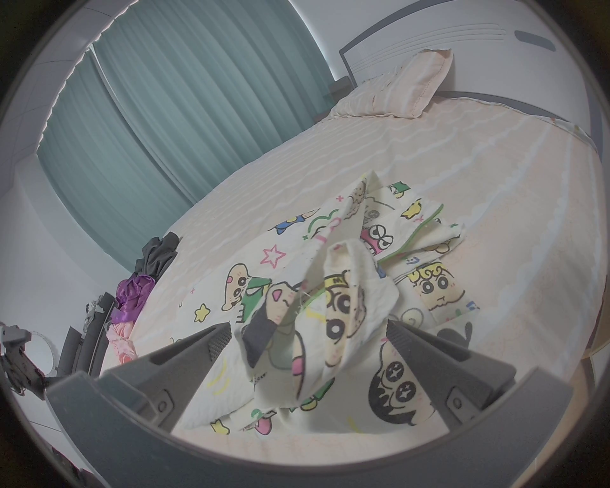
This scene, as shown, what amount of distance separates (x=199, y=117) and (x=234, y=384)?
1706 millimetres

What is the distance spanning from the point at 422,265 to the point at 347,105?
0.927 meters

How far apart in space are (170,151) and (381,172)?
1.729 metres

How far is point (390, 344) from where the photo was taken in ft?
0.292

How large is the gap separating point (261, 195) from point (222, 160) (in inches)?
48.59

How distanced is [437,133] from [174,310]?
2.119 feet

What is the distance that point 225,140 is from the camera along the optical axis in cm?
120.2

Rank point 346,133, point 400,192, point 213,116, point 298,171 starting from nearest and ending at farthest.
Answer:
1. point 400,192
2. point 298,171
3. point 346,133
4. point 213,116

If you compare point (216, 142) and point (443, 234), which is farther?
point (216, 142)

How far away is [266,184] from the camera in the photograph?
0.479m

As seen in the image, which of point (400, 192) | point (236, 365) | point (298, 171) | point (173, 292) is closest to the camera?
point (236, 365)

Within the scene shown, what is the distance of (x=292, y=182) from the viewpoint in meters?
0.378

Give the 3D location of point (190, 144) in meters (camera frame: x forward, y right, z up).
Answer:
(1.122, -1.002, 0.875)

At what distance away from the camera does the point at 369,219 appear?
0.148 m

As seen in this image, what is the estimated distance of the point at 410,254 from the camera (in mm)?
121

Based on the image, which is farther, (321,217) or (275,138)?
(275,138)

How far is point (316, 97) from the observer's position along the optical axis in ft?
3.957

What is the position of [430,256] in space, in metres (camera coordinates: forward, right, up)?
(0.114, 0.103, -0.009)

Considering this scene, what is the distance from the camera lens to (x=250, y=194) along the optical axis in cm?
48.4

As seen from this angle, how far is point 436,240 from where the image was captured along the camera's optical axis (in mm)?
110

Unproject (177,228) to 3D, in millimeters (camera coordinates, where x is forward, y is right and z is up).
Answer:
(889, -811, 101)

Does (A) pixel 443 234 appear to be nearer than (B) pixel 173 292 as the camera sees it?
Yes

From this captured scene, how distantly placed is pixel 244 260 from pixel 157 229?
2.029m
